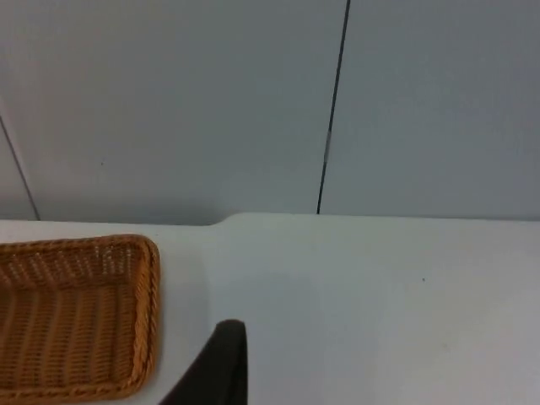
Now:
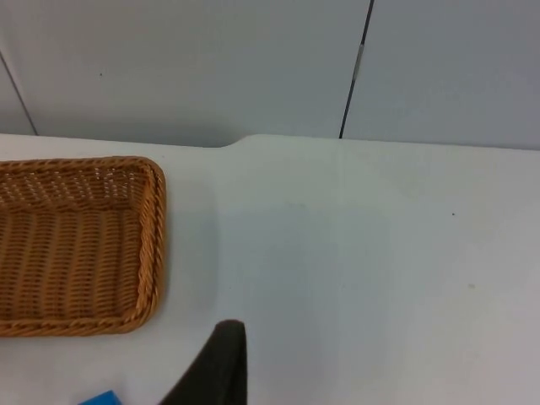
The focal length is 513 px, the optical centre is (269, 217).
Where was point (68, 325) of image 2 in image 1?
[69, 392]
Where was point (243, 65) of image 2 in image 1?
[228, 152]
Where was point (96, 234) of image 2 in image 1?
[94, 308]
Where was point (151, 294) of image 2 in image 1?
[146, 361]
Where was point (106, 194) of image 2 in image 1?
[104, 271]
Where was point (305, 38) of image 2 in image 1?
[281, 128]
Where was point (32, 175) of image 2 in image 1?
[37, 254]
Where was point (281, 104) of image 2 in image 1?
[263, 184]
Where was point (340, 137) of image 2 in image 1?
[317, 213]
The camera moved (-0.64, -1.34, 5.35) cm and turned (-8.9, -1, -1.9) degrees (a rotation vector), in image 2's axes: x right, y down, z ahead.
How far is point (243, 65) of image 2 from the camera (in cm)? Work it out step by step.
In image 1: (228, 152)
Lens distortion: small
With the camera's turn undone = (228, 152) rotated by (8.9, 1, 1.9) degrees = (239, 68)
Disparity in x = 239 − 243 = -4 px, too small to triangulate
Estimated depth ≈ 58.0 cm
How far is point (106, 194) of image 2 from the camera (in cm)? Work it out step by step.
In image 1: (104, 271)
Lens distortion: small
With the camera's turn undone = (104, 271) rotated by (8.9, 1, 1.9) degrees = (114, 186)
Disparity in x = 114 − 106 = 8 px, too small to triangulate
Estimated depth ≈ 56.0 cm
